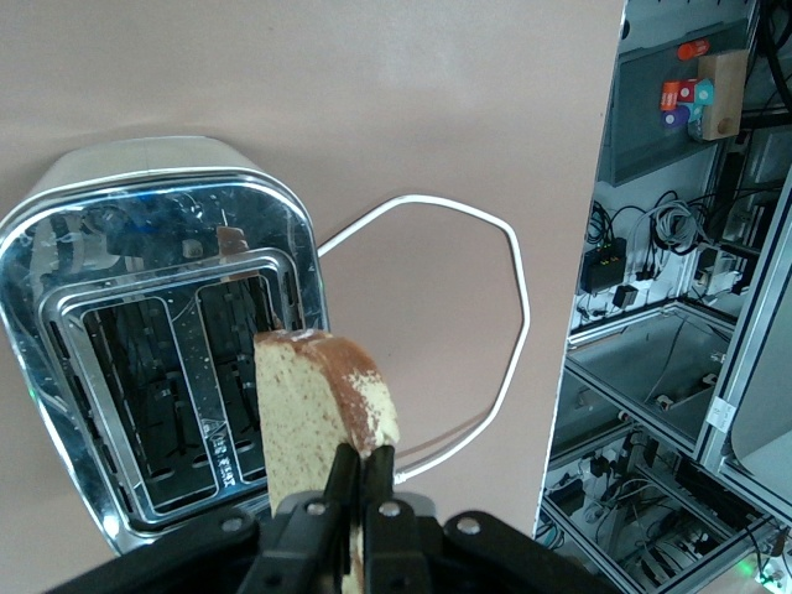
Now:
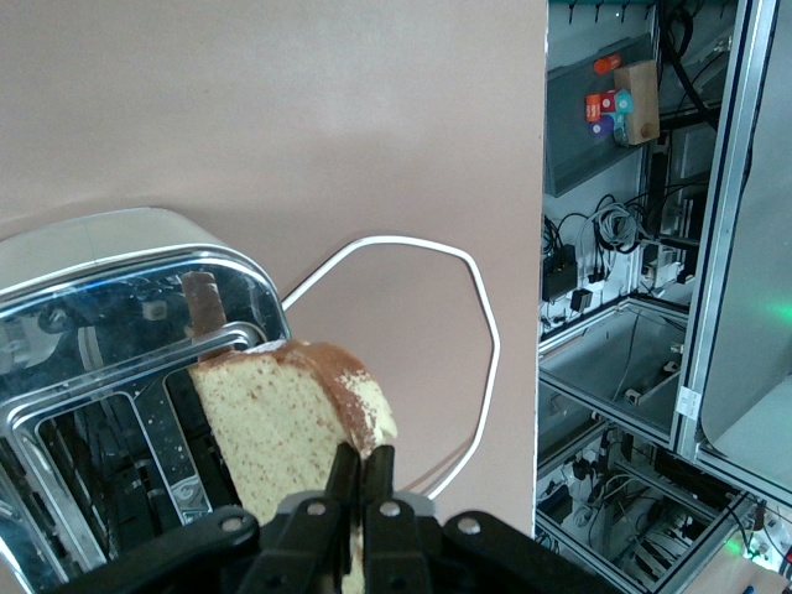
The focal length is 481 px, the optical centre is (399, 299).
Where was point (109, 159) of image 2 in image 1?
[173, 85]
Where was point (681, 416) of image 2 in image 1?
[710, 427]
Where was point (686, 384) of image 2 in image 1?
[721, 395]
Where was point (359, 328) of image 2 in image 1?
[391, 284]
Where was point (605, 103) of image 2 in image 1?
[684, 92]
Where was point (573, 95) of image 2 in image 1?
[650, 80]
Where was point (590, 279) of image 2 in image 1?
[638, 276]
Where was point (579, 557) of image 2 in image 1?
[584, 552]
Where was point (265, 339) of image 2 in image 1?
[295, 272]
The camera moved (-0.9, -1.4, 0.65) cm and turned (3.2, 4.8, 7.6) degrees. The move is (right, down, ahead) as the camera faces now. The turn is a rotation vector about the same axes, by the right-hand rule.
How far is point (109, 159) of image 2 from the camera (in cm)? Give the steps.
Same point in image 1: (173, 85)
Lens distortion: small
Without the rotation = (173, 85) rotated by (-3.2, -4.8, -7.6) degrees = (102, 142)
Shift in y = 142 − 159 = -17 px
Pixels from centre = 142 − 299 = -157 px
Depth = (focal length × move down − pixels from centre × move ahead) / shift = (481 × (-1.4) − (-157) × 0.65) / (-17) = (-673.4 − (-102.05)) / (-17) = -571.35 / (-17) = 33.6 cm
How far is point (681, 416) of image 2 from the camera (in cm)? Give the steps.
Same point in image 1: (710, 427)
Lens distortion: small
Without the rotation = (710, 427) rotated by (-3.2, -4.8, -7.6) degrees = (675, 411)
Shift in x = 675 − 681 = -6 px, too small to triangulate
Depth by eye ≈ 121.0 cm
